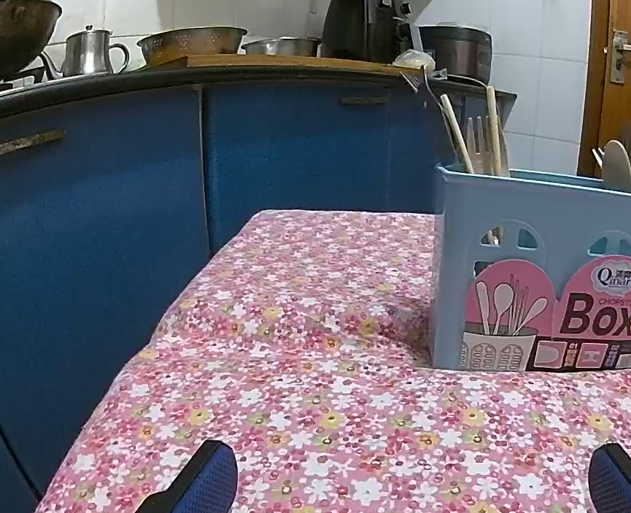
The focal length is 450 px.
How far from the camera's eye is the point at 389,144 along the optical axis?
0.952 meters

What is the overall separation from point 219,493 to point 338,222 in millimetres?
442

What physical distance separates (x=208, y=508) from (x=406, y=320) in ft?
0.750

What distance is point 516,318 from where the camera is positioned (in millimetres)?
229

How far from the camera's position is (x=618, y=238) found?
0.202 meters

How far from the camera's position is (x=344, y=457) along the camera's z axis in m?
0.182

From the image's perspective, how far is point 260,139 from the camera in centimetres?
67.9

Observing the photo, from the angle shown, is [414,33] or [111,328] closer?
[111,328]

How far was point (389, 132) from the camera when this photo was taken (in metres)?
0.943

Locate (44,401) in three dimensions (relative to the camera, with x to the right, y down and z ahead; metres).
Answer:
(-0.352, 0.160, 0.469)

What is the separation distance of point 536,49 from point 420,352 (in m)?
1.488

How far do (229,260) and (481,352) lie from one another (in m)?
0.253

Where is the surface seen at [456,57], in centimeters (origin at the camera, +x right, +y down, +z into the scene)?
(41.5, -65.7, 130.1)

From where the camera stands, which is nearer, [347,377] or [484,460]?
[484,460]

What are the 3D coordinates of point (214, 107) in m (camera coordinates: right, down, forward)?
(-0.147, -0.209, 0.599)

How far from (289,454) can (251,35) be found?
126.1cm

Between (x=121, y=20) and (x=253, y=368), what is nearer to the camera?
(x=253, y=368)

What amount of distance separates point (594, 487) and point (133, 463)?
0.190 metres

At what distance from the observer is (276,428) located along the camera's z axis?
0.205 meters

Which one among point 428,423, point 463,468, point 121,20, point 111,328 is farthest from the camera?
point 121,20

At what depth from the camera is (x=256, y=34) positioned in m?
1.209

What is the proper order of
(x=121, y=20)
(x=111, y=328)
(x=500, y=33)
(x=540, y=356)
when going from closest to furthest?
(x=540, y=356)
(x=111, y=328)
(x=121, y=20)
(x=500, y=33)

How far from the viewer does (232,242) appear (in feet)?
1.509
